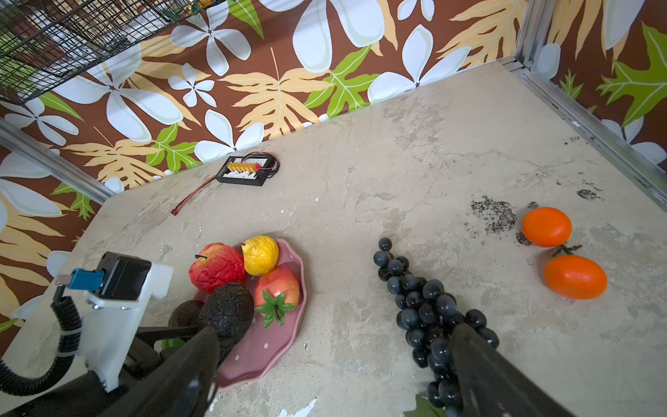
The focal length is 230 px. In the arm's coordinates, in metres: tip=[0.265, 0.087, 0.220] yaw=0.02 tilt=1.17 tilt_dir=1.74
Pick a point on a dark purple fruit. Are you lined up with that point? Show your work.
Dark purple fruit: pixel (476, 319)
Spot straight below the gripper: (398, 386)
Gap right in the picture ~ 0.085 m
Gap up in the picture ~ 0.045 m
Picture right, in the arm's axes = (cos(yaw), sin(yaw)) = (cos(0.02), sin(0.02)) = (1.000, 0.020)
Picture up, in the arm's axes = (-sin(yaw), cos(yaw)) = (-0.020, 1.000)
Move = gap right * picture right + gap up * picture up = 0.085 * (1.000, 0.020) + 0.045 * (-0.020, 1.000) = (0.084, 0.047) m
Goal = tip + move = (0.265, 0.087) + (0.084, 0.047) = (0.349, 0.134) m
Distance to move = sqrt(0.084**2 + 0.047**2) = 0.096 m
Lined up (within 0.02 m)? 0.096 >= 0.02, so no
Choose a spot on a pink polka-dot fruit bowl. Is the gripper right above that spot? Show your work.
Pink polka-dot fruit bowl: pixel (262, 345)
Spot straight below the gripper: (398, 386)
Gap right in the picture ~ -0.166 m
Gap up in the picture ~ 0.042 m
Picture right, in the arm's axes = (cos(yaw), sin(yaw)) = (cos(0.02), sin(0.02)) = (1.000, 0.020)
Picture up, in the arm's axes = (-sin(yaw), cos(yaw)) = (-0.020, 1.000)
Move = gap right * picture right + gap up * picture up = -0.166 * (1.000, 0.020) + 0.042 * (-0.020, 1.000) = (-0.167, 0.039) m
Goal = tip + move = (0.265, 0.087) + (-0.167, 0.039) = (0.098, 0.126) m
Distance to move = sqrt((-0.167)**2 + 0.039**2) = 0.171 m
Lined up (within 0.02 m)? 0.171 >= 0.02, so no
